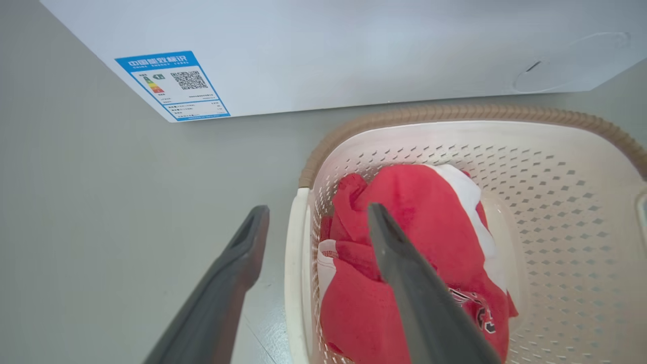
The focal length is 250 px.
Checking the surface at (112, 35) against the red garment seen at (415, 202), the farther from the camera turns out to be the red garment seen at (415, 202).
The surface at (364, 32) sits 6 in from the camera.
Going straight from the red garment seen at (415, 202) to the surface at (161, 175) covers 12 in.
The distance separating the surface at (95, 221) and the surface at (377, 74) is roughly 14 in.
The range from the camera to the surface at (95, 221) is 12 in.
The distance from the camera to the surface at (528, 85) is 9 in.
Seen from the camera, the surface at (161, 175) lies at a depth of 12 in.
